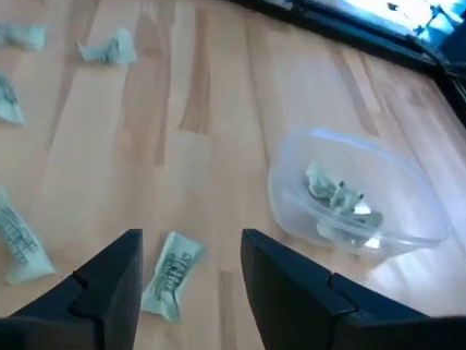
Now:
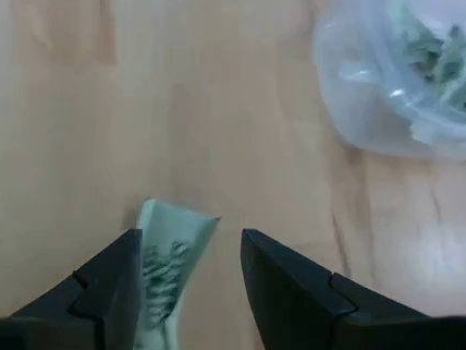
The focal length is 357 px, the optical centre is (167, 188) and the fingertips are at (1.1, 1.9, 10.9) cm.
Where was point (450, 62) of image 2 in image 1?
[338, 198]
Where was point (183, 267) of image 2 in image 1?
[186, 267]
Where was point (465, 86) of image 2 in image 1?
[346, 211]
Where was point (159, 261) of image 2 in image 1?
[176, 259]
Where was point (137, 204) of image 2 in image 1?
[165, 234]
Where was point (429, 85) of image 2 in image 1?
[327, 207]
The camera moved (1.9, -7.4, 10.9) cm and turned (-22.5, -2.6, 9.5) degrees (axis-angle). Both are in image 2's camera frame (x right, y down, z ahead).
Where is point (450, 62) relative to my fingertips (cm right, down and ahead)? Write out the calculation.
Match in image 1: (338, 198)
Lens distortion: small
Without the rotation = (338, 198) rotated by (22.5, 2.6, -9.5) degrees = (361, 16)
Shift in x = 361 − 450 = -89 px
Pixels from centre = 361 − 167 = 194 px
Depth = (focal length × move right − pixels from centre × move ahead) / shift = (357 × 1.9 − 194 × 10.9) / (-89) = (678.3 − 2114.6) / (-89) = -1436.3 / (-89) = 16.1 cm
Right of the camera ≈ 13.0 cm
Down from the camera ≈ -5.8 cm
From the fingertips = (right, down, depth) − fingertips = (13.0, -5.8, 16.1) − (1.1, 1.9, 10.9) = (11.9, -7.7, 5.2) cm
Would closing now pinch that exact spot? no
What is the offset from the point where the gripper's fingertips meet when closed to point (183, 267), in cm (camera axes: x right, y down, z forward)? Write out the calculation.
Match in image 1: (186, 267)
Lens distortion: small
Without the rotation = (186, 267) rotated by (22.5, 2.6, -9.5) degrees = (203, 120)
Shift in y = 120 − 267 = -147 px
Pixels from centre = 120 − 188 = -68 px
Depth = (focal length × move down − pixels from centre × move ahead) / shift = (357 × (-7.4) − (-68) × 10.9) / (-147) = (-2641.8 − (-741.2)) / (-147) = -1900.6 / (-147) = 12.9 cm
Right of the camera = (x − centre x) × depth / focal length = (183 − 167) × 12.9 / 357 = 0.6 cm
Down from the camera = (y − centre y) × depth / focal length = (267 − 188) × 12.9 / 357 = 2.9 cm
From the fingertips = (right, down, depth) − fingertips = (0.6, 2.9, 12.9) − (1.1, 1.9, 10.9) = (-0.5, 1.0, 2.0) cm
Would closing now pinch that exact spot? no
